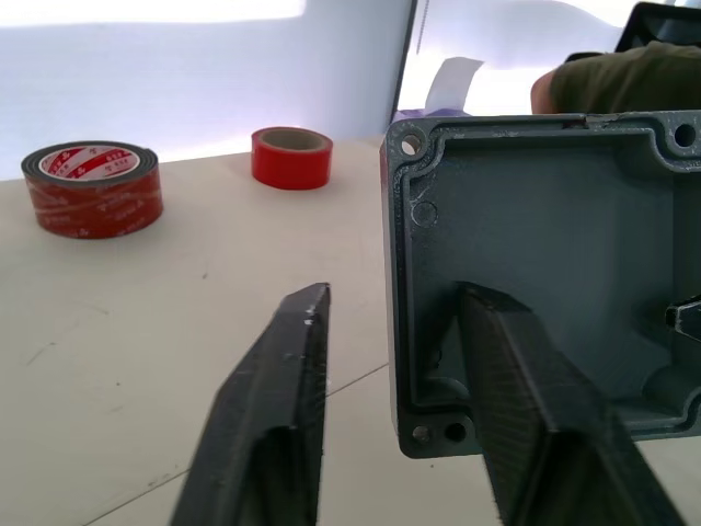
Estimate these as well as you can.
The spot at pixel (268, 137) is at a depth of 0.58 m.
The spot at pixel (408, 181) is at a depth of 0.09 m.
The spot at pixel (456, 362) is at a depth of 0.10 m.
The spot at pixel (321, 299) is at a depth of 0.09 m.
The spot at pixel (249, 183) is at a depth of 0.57 m.
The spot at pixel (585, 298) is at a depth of 0.10 m.
